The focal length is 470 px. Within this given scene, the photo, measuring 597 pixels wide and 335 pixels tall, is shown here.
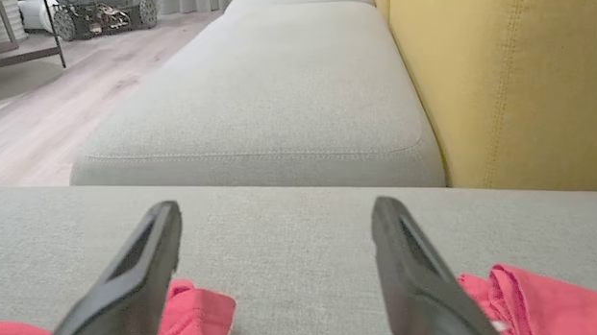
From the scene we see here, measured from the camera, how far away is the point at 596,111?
53.3 cm

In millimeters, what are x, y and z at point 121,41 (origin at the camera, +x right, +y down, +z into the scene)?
(-1147, -817, 3014)

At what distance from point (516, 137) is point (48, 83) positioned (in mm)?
2288

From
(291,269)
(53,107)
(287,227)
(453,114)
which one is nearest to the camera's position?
(291,269)

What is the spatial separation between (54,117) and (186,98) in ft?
4.288

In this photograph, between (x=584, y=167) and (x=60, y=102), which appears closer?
(x=584, y=167)

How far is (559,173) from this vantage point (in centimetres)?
57.3

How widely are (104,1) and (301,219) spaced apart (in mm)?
3339

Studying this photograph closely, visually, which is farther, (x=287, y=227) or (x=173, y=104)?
(x=173, y=104)

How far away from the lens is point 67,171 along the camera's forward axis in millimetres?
1400

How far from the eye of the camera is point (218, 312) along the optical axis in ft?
0.903

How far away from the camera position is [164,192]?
1.682ft

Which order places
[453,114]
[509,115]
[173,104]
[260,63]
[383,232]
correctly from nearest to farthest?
[383,232]
[509,115]
[453,114]
[173,104]
[260,63]

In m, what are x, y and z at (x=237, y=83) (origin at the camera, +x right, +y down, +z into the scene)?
(-0.108, -0.149, 0.832)

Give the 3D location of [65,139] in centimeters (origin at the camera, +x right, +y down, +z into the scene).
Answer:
(-82.0, -9.9, 162.1)

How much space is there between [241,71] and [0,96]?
1.807 m

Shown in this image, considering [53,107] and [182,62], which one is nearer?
[182,62]

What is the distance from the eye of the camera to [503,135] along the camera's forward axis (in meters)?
0.577

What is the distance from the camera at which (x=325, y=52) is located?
3.224ft

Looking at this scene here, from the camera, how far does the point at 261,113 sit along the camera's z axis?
0.724 meters

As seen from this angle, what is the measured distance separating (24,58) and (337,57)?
2096 mm

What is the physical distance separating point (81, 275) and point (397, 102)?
55.3 cm

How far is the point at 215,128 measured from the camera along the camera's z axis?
0.703m
